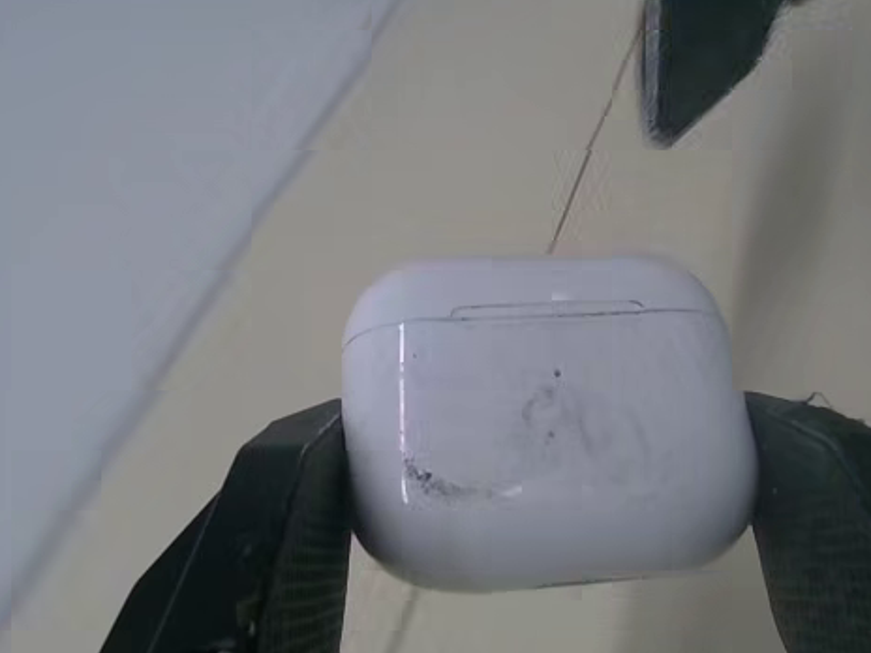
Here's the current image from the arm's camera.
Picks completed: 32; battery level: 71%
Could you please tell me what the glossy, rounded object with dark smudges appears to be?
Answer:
A wireless earbud charging case.
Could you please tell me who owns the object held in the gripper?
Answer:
Sorry, the photo can't tell me that.
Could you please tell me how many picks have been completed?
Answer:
32 picks.
Jaw opening for the white case seen at <550, 417>? Round it.
Answer:
5 centimeters
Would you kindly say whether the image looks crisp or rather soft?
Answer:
Rather soft, with compression artifacts.
